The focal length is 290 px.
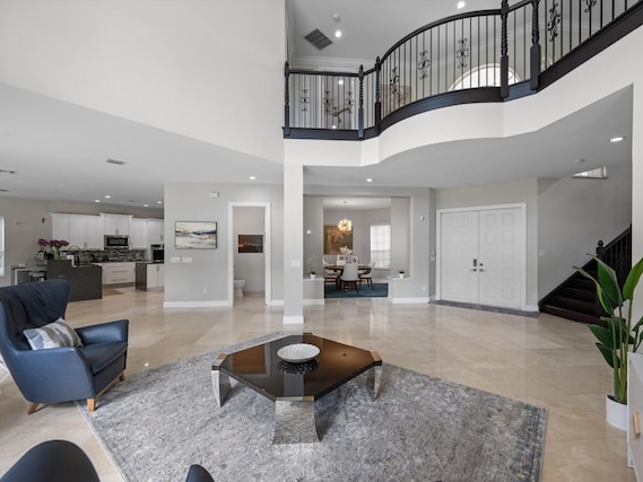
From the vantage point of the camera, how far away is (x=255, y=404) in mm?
2562

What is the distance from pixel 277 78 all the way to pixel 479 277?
578cm

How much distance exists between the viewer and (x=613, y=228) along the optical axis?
602cm

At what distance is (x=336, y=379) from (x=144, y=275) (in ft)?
27.3

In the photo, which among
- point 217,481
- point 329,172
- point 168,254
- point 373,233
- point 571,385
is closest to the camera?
point 217,481

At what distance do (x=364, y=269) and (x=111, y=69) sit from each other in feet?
24.0

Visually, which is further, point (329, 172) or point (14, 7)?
point (329, 172)

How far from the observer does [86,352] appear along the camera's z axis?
2.72 meters

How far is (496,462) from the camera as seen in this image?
1.87 metres

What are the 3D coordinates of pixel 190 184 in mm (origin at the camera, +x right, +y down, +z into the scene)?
(-2866, -1243, 6468)

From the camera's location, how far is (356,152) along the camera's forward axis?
16.1 ft

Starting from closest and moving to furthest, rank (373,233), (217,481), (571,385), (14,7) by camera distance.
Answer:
(217,481) → (14,7) → (571,385) → (373,233)

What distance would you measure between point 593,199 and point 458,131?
15.4 ft

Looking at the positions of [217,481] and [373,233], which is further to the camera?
[373,233]

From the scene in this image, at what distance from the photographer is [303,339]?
3092 millimetres

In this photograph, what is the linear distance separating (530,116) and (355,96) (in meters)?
4.30

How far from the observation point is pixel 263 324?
504 cm

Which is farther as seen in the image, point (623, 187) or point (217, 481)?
point (623, 187)

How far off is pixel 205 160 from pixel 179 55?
149 cm

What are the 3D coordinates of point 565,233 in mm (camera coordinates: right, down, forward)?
(5077, -166, 5894)

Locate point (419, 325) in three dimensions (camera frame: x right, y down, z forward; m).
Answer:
(1.71, 1.46, 4.97)

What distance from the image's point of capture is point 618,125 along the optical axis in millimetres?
3171

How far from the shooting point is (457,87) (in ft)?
20.1
